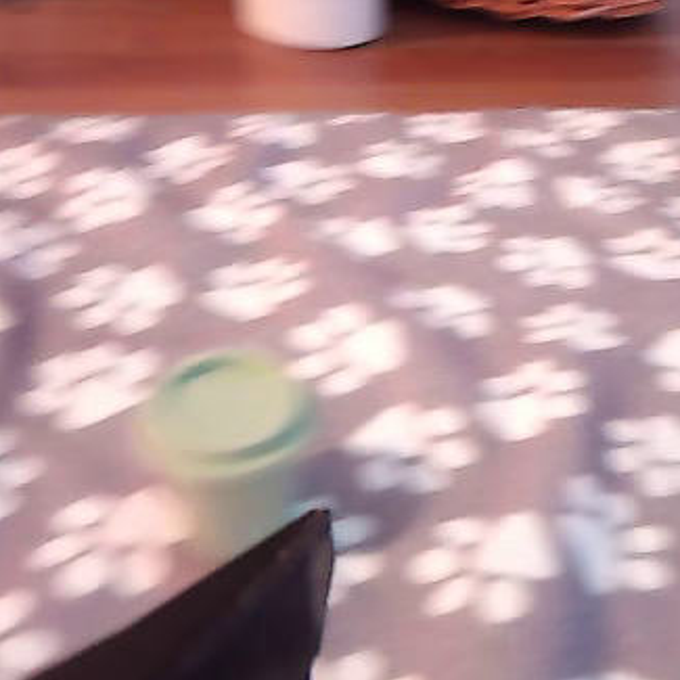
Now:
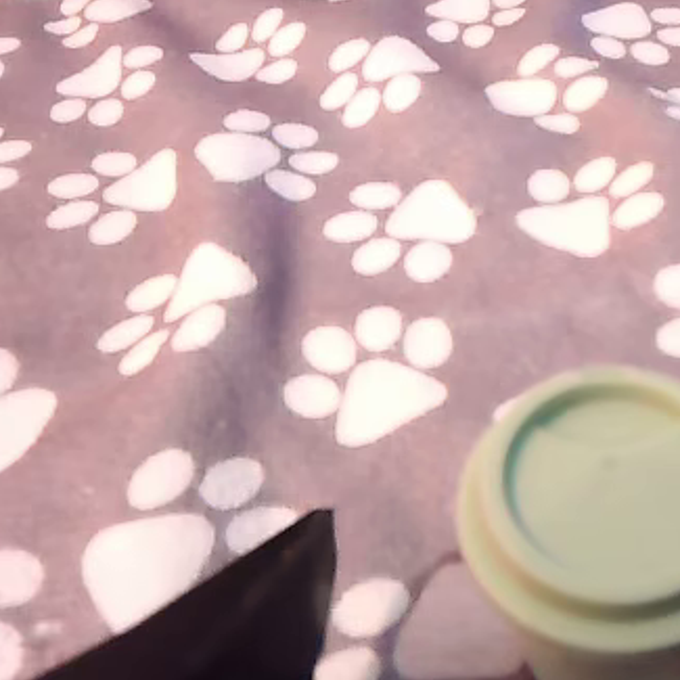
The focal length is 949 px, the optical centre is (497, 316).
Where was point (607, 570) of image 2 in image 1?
[214, 436]
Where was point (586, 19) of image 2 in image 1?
[268, 171]
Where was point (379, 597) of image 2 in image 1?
[93, 505]
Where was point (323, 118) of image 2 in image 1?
[62, 223]
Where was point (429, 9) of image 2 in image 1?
[152, 153]
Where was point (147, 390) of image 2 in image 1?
out of view
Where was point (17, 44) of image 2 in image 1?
out of view
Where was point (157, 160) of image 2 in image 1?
out of view
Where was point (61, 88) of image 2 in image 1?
out of view
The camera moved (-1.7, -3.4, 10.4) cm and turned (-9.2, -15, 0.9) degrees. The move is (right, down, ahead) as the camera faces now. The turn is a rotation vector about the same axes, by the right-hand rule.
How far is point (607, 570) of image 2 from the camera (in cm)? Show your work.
Match in image 1: (214, 436)
Lens distortion: small
With the camera's turn undone = (214, 436) rotated by (9.2, 15, -0.9) degrees = (473, 283)
Shift in y = 283 - 570 = -287 px
Pixels from centre = 283 - 316 = -33 px
Depth = (focal length × move down - pixels from centre × move ahead) / shift = (949 × (-3.4) - (-33) × 10.4) / (-287) = (-3226.6 - (-343.2)) / (-287) = -2883.4 / (-287) = 10.0 cm
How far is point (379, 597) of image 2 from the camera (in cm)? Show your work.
Match in image 1: (93, 505)
Lens distortion: small
With the camera's turn undone = (93, 505) rotated by (9.2, 15, -0.9) degrees = (369, 346)
Shift in y = 346 - 597 = -251 px
Pixels from centre = 346 - 316 = 30 px
Depth = (focal length × move down - pixels from centre × move ahead) / shift = (949 × (-3.4) - 30 × 10.4) / (-251) = (-3226.6 - 312) / (-251) = -3538.6 / (-251) = 14.1 cm
